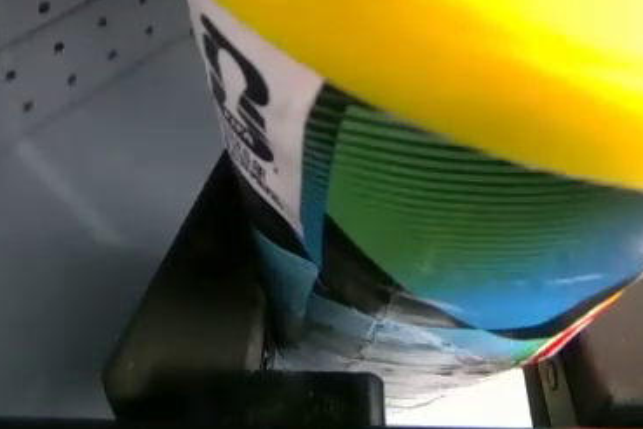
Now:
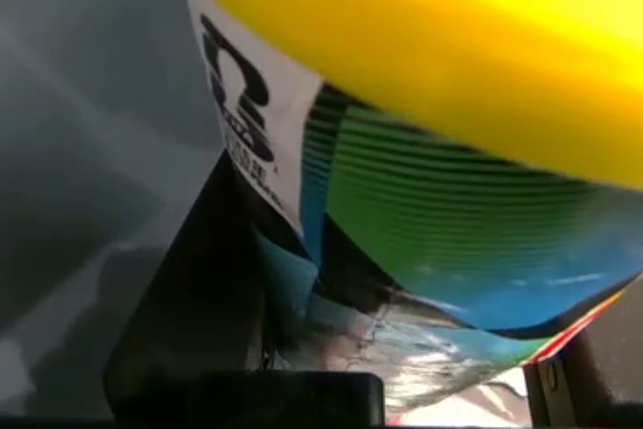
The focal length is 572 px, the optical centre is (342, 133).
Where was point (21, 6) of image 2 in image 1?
[80, 153]
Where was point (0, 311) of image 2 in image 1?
out of view
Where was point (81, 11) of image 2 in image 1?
[142, 157]
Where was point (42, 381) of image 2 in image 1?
out of view
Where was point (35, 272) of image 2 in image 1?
out of view
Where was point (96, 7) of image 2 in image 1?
[159, 151]
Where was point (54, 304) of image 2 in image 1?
out of view
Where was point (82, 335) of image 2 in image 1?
out of view
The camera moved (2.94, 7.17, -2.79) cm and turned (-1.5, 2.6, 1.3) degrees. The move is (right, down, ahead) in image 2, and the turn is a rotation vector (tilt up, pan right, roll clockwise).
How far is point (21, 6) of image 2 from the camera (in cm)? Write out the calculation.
Match in image 1: (80, 153)
Lens distortion: small
Without the rotation = (80, 153) rotated by (1.5, -2.6, -1.3) degrees = (48, 145)
Shift in y = 145 − 6 = 139 px
Pixels from centre = 145 − 133 = 12 px
Depth = (focal length × move down − pixels from centre × move ahead) / shift = (572 × 7.17 − 12 × (-2.79)) / 139 = (4101.24 − (-33.48)) / 139 = 4134.72 / 139 = 29.7 cm
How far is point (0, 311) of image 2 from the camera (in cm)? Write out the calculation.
Match in image 1: out of view, so can't triangulate
Depth ≈ 21.9 cm
